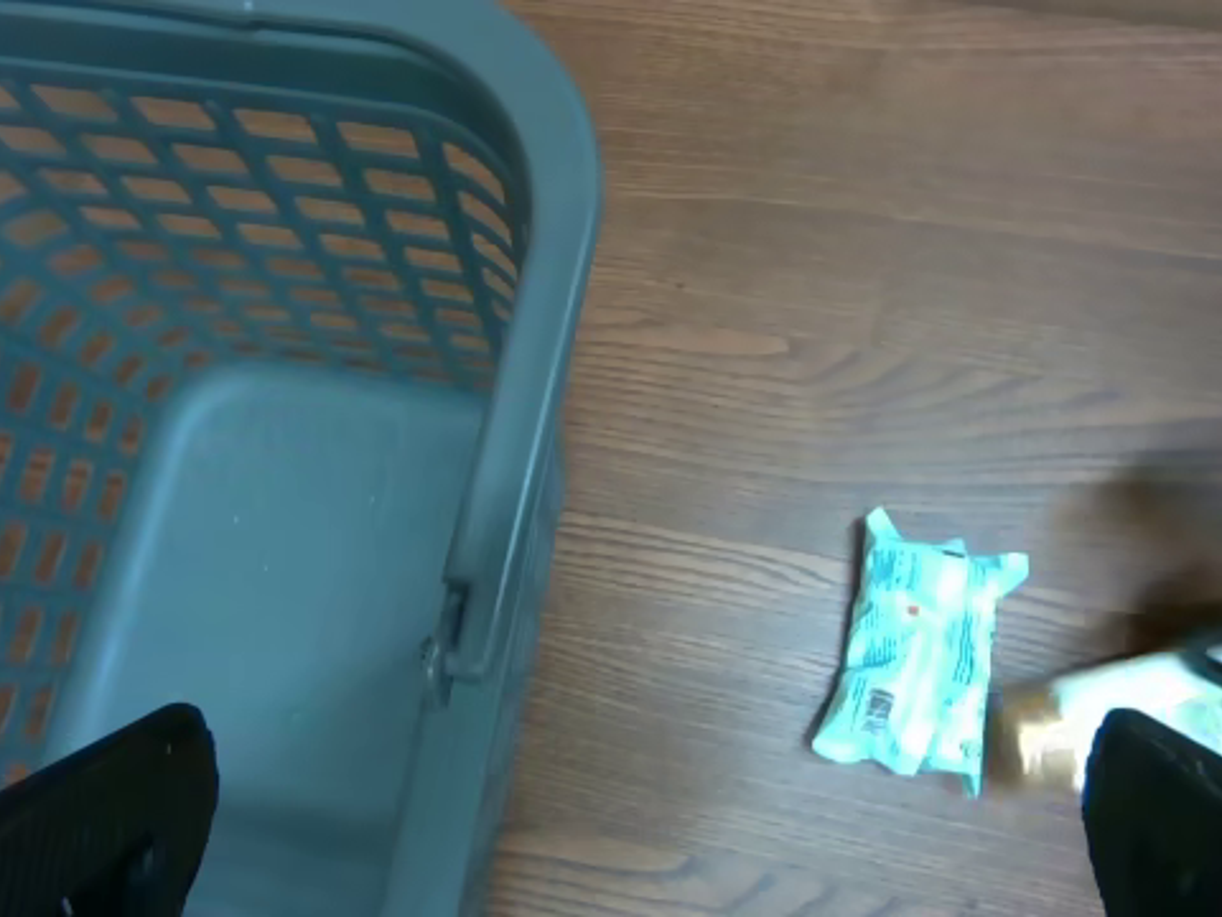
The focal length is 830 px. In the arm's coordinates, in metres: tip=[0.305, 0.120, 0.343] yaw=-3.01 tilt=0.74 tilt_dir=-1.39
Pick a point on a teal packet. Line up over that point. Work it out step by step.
Teal packet: at (905, 717)
Where the gripper would land: (665, 711)
Gap right in the picture ≈ 0.117 m
Gap up in the picture ≈ -0.001 m
Picture right, in the arm's axes = (cos(yaw), sin(yaw)) = (cos(-3.01), sin(-3.01)) = (-0.991, -0.131)
Picture up, in the arm's axes = (-sin(yaw), cos(yaw)) = (0.131, -0.991)
Move = gap right × picture right + gap up × picture up = 0.117 × (-0.991, -0.131) + (-0.001) × (0.131, -0.991) = (-0.116, -0.014) m
Target = tip + move = (0.305, 0.120) + (-0.116, -0.014) = (0.189, 0.106) m
Distance to move = √((-0.116)² + (-0.014)²) = 0.117 m
Already lined up (within 0.02 m)? 0.117 ≥ 0.02, so no
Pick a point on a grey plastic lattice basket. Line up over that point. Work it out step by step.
Grey plastic lattice basket: at (210, 220)
Where the gripper would land: (665, 711)
Gap right in the picture ≈ -0.176 m
Gap up in the picture ≈ 0.183 m
Picture right, in the arm's axes = (cos(yaw), sin(yaw)) = (cos(-3.01), sin(-3.01)) = (-0.991, -0.131)
Picture up, in the arm's axes = (-sin(yaw), cos(yaw)) = (0.131, -0.991)
Move = gap right × picture right + gap up × picture up = -0.176 × (-0.991, -0.131) + 0.183 × (0.131, -0.991) = (0.198, -0.158) m
Target = tip + move = (0.305, 0.120) + (0.198, -0.158) = (0.503, -0.038) m
Distance to move = √(0.198² + (-0.158)²) = 0.253 m
Already lined up (within 0.02 m)? 0.253 ≥ 0.02, so no
